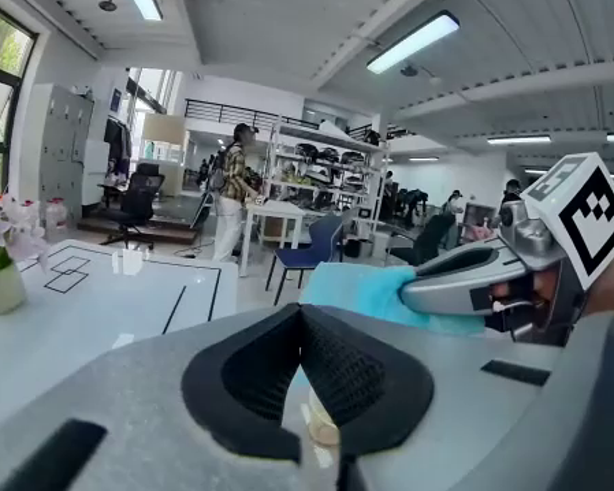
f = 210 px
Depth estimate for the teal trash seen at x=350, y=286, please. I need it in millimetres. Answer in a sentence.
The distance between the lens and the teal trash seen at x=350, y=286 is 187 mm.
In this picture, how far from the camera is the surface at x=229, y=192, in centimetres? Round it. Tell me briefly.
The depth of the surface at x=229, y=192 is 199 cm.
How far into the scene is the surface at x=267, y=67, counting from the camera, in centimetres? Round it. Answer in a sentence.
The distance between the lens and the surface at x=267, y=67 is 255 cm.
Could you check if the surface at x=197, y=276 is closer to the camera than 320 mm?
no
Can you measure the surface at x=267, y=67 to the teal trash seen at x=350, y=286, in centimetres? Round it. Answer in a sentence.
A string stretched from the surface at x=267, y=67 to the teal trash seen at x=350, y=286 would measure 381 cm.
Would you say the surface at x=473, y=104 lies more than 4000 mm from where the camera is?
no
